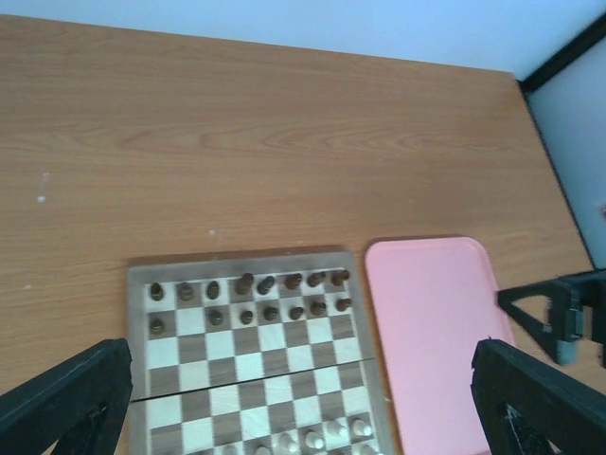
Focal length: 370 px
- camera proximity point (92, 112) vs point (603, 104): Point (92, 112)
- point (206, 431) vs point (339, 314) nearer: Point (206, 431)
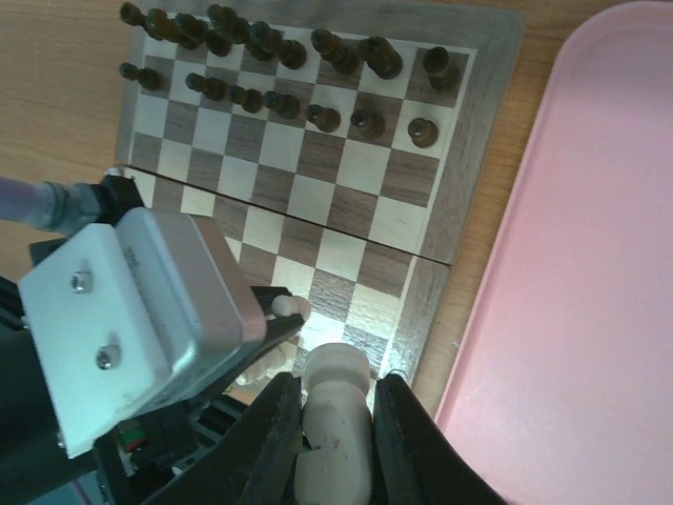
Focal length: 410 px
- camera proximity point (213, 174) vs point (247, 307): Point (247, 307)
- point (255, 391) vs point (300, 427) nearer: Point (300, 427)
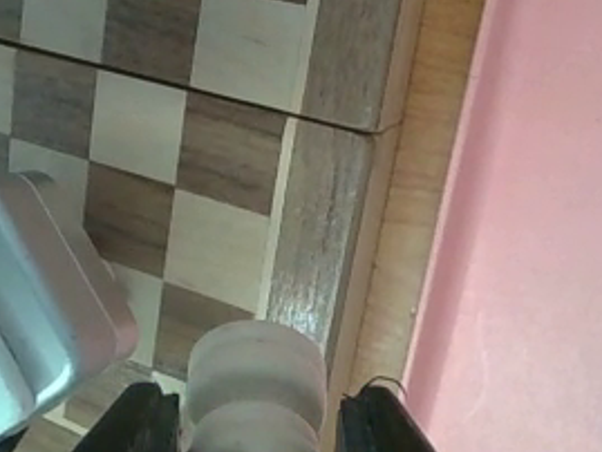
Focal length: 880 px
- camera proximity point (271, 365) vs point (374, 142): Point (271, 365)
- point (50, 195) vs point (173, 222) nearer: Point (50, 195)
